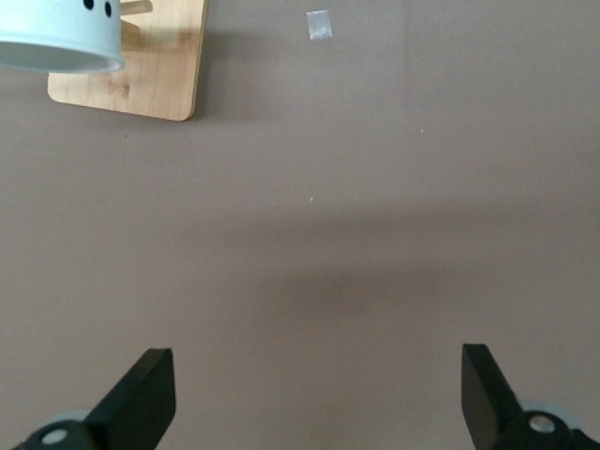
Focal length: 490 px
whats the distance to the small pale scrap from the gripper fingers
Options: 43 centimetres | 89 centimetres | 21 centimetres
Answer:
43 centimetres
